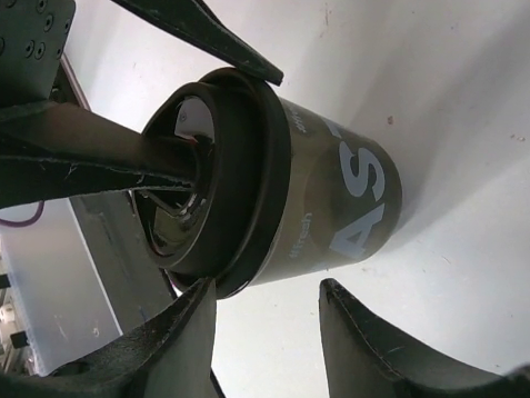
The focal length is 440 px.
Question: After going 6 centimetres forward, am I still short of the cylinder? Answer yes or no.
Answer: no

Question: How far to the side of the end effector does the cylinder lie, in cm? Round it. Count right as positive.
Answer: +1

